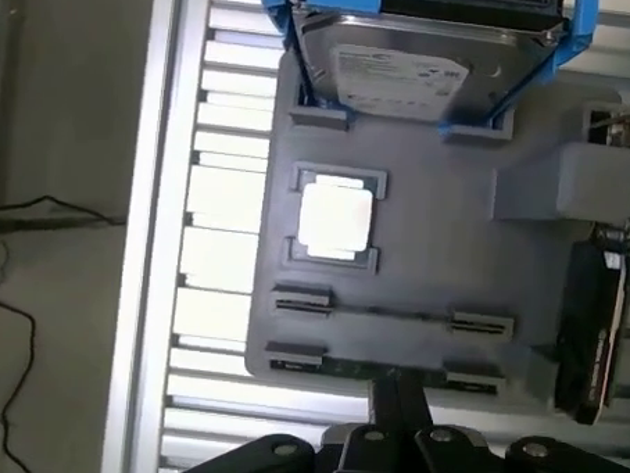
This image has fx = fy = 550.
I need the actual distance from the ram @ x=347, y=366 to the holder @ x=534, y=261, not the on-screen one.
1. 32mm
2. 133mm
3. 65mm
2
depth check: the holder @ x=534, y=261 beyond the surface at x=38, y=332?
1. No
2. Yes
1
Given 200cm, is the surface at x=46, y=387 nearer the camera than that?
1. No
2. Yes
2
